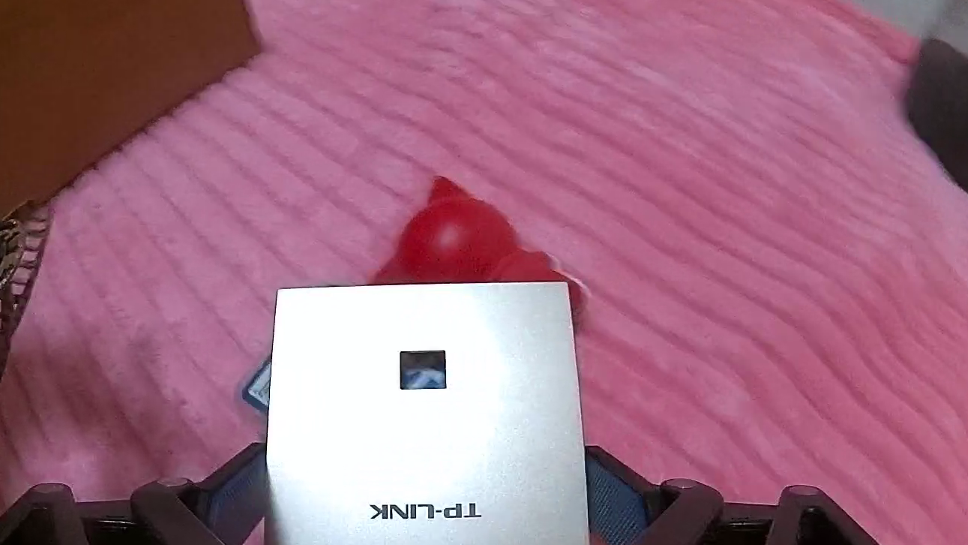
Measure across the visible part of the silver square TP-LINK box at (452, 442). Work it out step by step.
Real span: about 7.0 cm
Opposite edges: (268, 447), (583, 439)
Span in the image = sqrt((583 - 268)^2 + (447 - 439)^2) = 315 px
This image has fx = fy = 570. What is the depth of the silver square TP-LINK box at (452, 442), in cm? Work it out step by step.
Depth = focal length * real span / span in the image = 570 * 7.0 / 315 = 12.7 cm
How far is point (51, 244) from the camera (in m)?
0.23
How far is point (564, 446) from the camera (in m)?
0.12
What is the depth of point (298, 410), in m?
0.13
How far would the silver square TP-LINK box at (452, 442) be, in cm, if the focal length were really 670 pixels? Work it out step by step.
Depth = focal length * real span / span in the image = 670 * 7.0 / 315 = 14.9 cm
